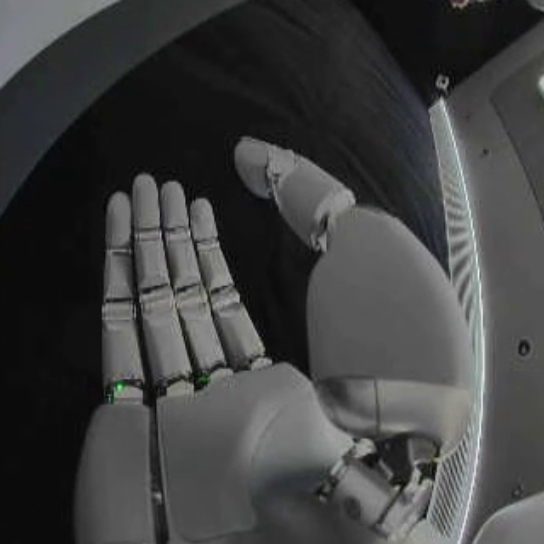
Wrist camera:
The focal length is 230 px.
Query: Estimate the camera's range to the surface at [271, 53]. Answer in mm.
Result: 961 millimetres
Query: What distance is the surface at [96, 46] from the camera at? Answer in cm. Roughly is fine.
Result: 16 centimetres
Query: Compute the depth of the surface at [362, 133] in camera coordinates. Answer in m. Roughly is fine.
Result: 1.21 metres
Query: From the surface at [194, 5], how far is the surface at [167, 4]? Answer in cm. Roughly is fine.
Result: 9 centimetres
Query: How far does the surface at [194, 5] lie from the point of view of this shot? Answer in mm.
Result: 280 millimetres
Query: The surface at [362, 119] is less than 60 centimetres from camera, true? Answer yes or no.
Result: no
